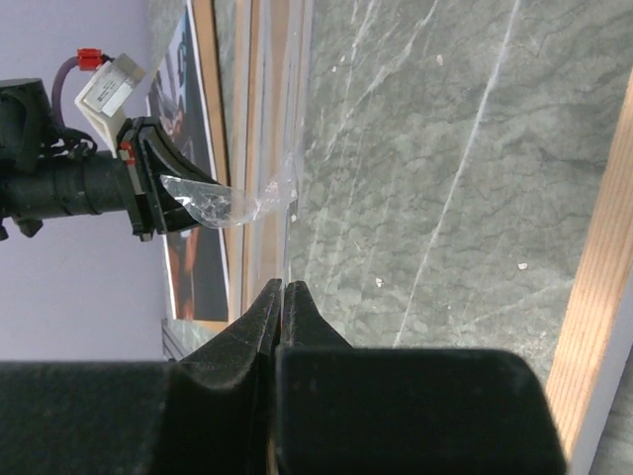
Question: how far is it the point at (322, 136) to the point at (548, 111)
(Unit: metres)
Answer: Straight-line distance, the point at (322, 136) to the point at (548, 111): 0.165 m.

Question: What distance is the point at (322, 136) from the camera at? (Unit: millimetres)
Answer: The depth of the point at (322, 136) is 309 mm.

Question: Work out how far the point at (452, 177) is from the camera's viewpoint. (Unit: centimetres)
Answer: The point at (452, 177) sits 21.5 cm from the camera.

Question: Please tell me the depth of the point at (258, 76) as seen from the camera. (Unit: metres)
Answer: From where the picture was taken, the point at (258, 76) is about 0.388 m away.

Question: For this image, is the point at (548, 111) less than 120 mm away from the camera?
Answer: No.

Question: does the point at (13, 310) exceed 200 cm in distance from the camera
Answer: No.

